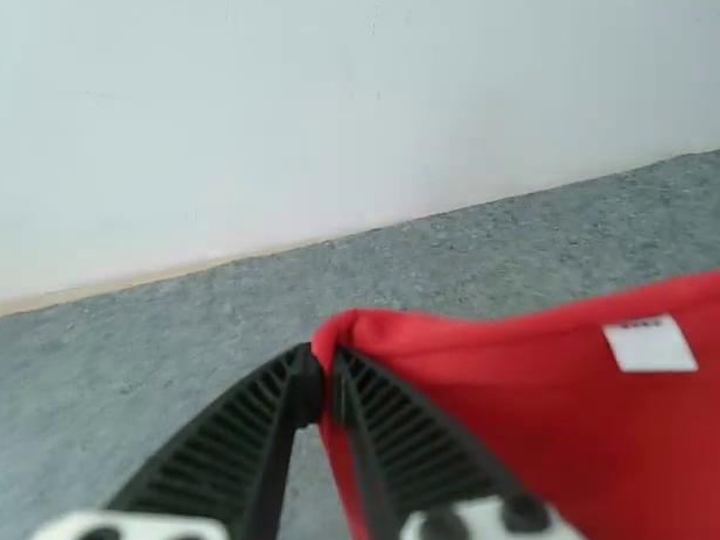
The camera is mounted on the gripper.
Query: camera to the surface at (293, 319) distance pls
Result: 44.8 centimetres.
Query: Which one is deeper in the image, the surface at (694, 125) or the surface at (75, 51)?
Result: The surface at (694, 125).
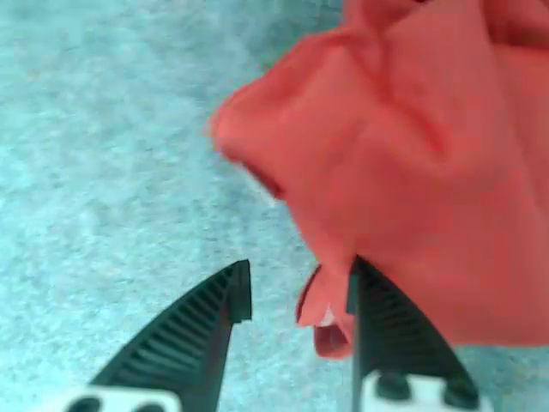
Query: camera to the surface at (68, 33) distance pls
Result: 17.5 centimetres.
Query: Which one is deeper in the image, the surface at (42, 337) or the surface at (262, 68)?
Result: The surface at (42, 337).
